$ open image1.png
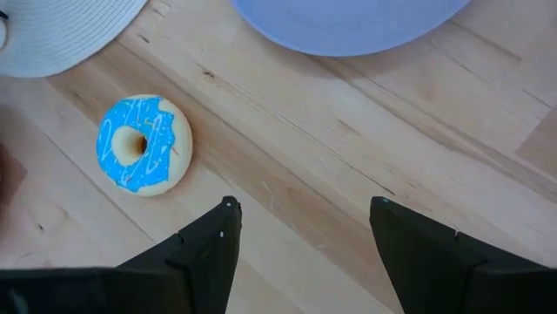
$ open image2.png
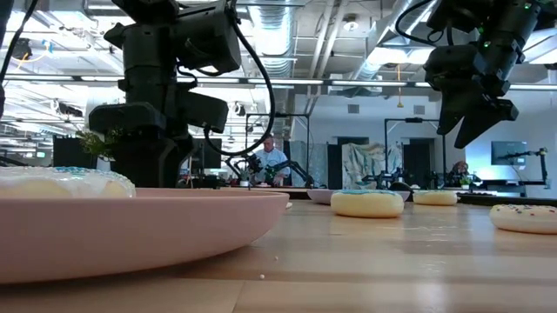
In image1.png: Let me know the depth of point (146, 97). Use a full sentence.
Relative to the camera, point (146, 97) sits at a depth of 22.3 cm.
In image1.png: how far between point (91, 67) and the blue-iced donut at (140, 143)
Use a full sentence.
A straight line from point (91, 67) to the blue-iced donut at (140, 143) would be 10.8 cm long.
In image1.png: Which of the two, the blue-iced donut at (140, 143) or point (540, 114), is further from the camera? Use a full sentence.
From the camera's viewpoint, the farther of the blue-iced donut at (140, 143) and point (540, 114) is the blue-iced donut at (140, 143).
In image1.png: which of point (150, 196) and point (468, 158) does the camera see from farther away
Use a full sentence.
From the camera's viewpoint, the farther of point (150, 196) and point (468, 158) is point (150, 196).
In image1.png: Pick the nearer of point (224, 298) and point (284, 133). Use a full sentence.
Of point (224, 298) and point (284, 133), the lower depth value goes to point (224, 298).
